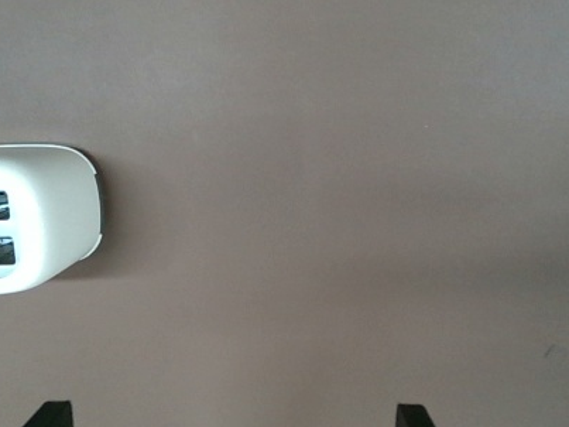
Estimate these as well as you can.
> From the spot at x=349, y=241, how far is the spot at x=290, y=6?
A) 15.1 cm
B) 26.7 cm
B
> At what distance from the camera does the spot at x=250, y=398 appear?
A) 67.2 cm
B) 144.4 cm
A
> Quick check: how far is the spot at x=534, y=275 from the spot at x=103, y=75?
A) 33.6 cm
B) 88.2 cm
C) 54.4 cm
C
> Distance from camera to the spot at x=103, y=75: does it exceed 200 cm?
A) No
B) Yes
A
> Roughly how far is the spot at x=455, y=173 from the spot at x=250, y=398 in the actual scene?
A) 73.4 cm
B) 9.0 cm
C) 18.1 cm
D) 36.4 cm
D
> what is distance of the spot at x=290, y=6 to the camera
A) 59.4 cm
B) 36.1 cm
C) 21.9 cm
A
